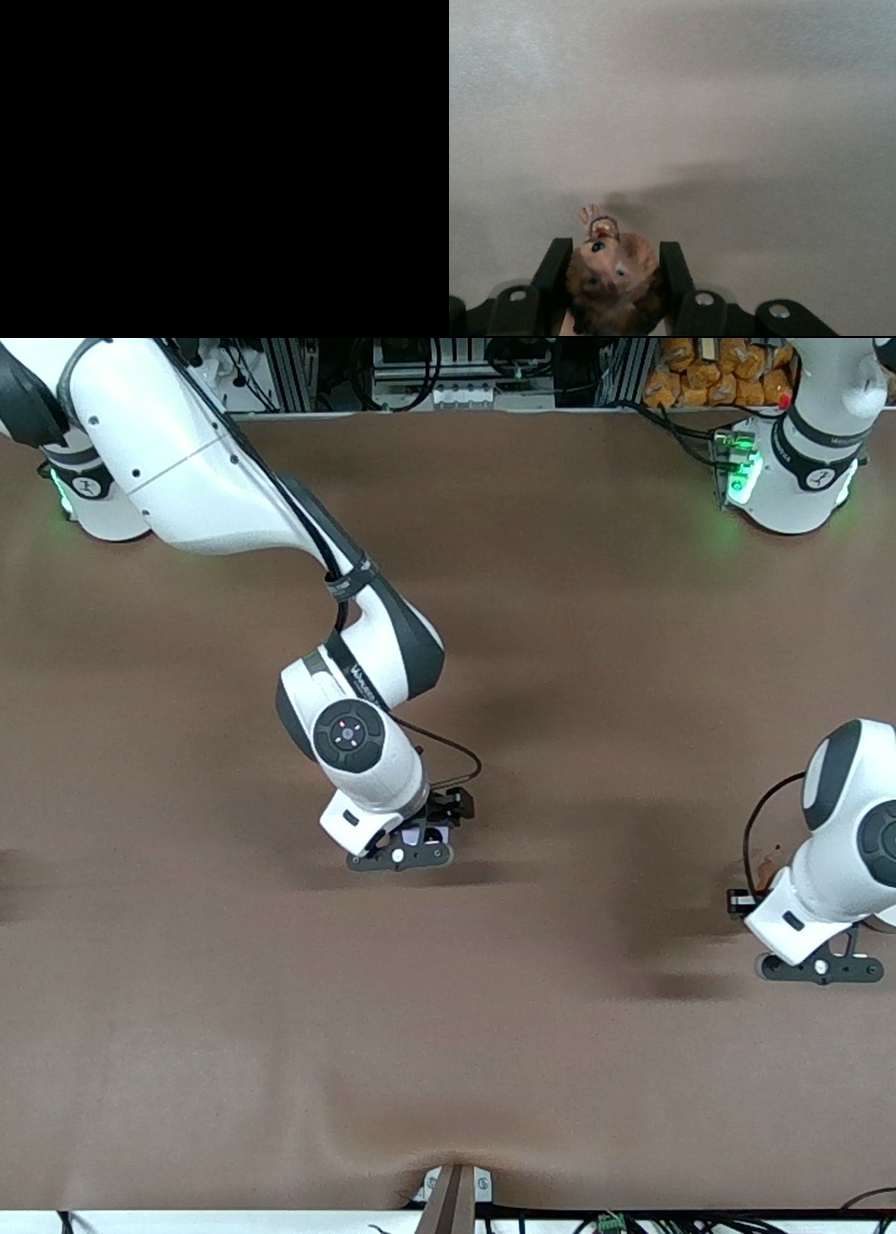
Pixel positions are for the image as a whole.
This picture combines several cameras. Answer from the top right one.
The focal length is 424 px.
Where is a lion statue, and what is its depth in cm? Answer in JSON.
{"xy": [607, 276], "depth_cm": 12.5}
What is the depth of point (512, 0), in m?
0.19
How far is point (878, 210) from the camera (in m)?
0.20
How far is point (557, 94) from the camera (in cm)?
19.5
